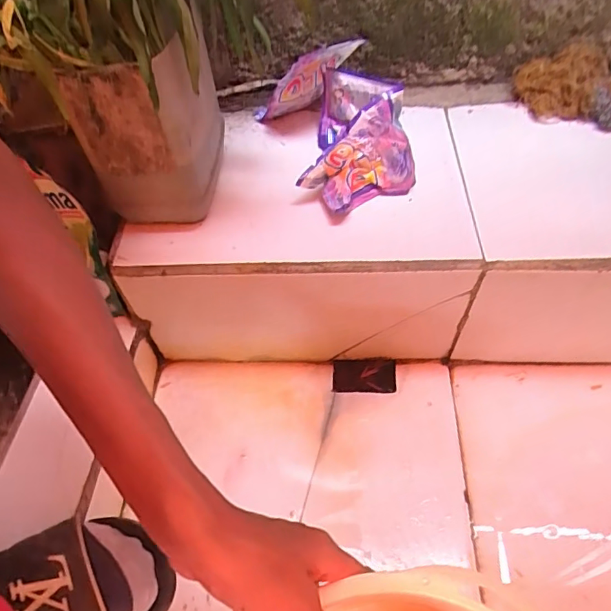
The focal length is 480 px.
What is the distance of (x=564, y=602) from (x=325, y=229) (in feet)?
1.522

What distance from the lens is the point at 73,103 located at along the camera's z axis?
436 millimetres

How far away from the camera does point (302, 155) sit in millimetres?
624

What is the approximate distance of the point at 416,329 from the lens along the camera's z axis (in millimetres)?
607

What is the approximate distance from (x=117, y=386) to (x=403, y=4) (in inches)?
24.95

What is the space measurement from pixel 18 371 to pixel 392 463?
2.494 ft

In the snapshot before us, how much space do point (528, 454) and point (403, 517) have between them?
0.573ft

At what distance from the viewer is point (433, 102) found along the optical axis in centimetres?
70.2

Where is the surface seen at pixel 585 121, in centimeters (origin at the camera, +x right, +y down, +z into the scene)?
(36.9, -24.3, 63.8)

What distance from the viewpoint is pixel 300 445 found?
613 mm

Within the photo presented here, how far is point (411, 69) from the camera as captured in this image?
2.307 feet

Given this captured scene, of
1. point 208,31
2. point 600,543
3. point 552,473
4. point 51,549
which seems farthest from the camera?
point 208,31

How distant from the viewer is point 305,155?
0.623 metres

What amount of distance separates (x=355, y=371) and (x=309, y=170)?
314mm

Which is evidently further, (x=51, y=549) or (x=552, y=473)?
(x=552, y=473)

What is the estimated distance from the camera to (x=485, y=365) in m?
0.671

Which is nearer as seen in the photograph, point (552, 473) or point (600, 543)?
point (600, 543)

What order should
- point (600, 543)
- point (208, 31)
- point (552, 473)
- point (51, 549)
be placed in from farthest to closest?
point (208, 31)
point (552, 473)
point (600, 543)
point (51, 549)

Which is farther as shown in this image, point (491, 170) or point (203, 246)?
point (491, 170)

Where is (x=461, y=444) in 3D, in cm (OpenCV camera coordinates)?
(19.4, 17.2, 60.2)

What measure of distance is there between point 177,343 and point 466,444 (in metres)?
0.397

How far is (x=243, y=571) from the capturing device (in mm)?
251

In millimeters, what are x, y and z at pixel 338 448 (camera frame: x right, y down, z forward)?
(42, 181, 611)
